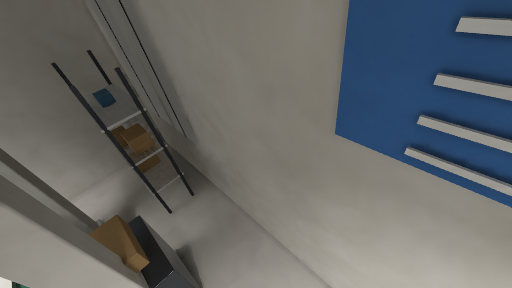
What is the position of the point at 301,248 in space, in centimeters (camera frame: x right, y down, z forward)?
(43.0, 98.8, 210.7)

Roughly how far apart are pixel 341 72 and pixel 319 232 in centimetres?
126.9

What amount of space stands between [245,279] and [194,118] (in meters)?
1.72

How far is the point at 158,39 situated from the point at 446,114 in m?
1.86

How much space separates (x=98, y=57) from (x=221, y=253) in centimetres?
300.0

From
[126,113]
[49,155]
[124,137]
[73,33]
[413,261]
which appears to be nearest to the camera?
[413,261]

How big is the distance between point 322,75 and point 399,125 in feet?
1.03

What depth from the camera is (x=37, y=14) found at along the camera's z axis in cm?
247.0

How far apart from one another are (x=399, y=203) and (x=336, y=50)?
665 millimetres

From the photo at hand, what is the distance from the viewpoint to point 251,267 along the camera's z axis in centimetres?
235.8

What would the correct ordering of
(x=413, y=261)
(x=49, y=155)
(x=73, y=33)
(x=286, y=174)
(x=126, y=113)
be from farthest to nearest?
(x=49, y=155), (x=73, y=33), (x=126, y=113), (x=286, y=174), (x=413, y=261)

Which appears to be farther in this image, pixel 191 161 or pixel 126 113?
pixel 191 161

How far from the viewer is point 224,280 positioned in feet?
7.57

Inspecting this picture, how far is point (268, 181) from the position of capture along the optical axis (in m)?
1.76

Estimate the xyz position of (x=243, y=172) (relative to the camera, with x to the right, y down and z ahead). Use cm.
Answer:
(-11.6, 26.4, 206.6)

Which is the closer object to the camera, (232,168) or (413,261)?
(413,261)

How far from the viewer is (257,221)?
2.71 m

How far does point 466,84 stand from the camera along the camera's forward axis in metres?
0.49

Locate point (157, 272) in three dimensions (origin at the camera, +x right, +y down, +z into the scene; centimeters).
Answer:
(-73.7, 96.2, 166.7)

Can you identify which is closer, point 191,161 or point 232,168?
point 232,168

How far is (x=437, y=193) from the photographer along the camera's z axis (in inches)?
30.15

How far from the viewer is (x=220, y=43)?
117.7 centimetres

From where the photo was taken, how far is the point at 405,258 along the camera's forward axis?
42.81 inches
